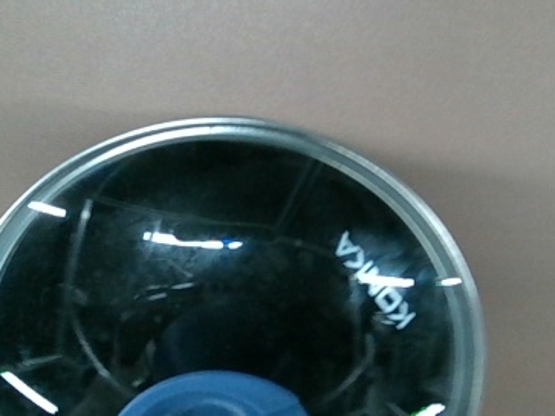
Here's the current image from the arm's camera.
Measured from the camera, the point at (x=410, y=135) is 0.268 m away.
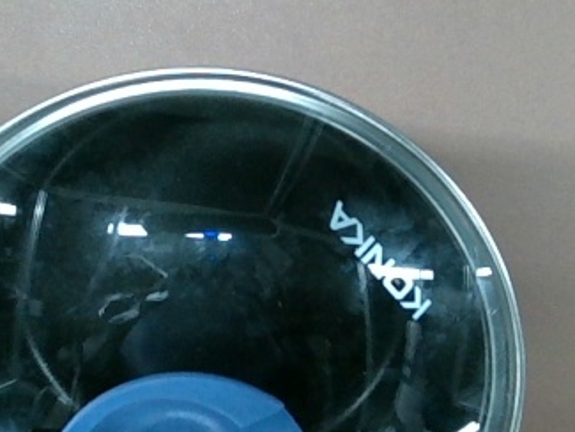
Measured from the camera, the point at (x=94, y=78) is 0.245 m away.
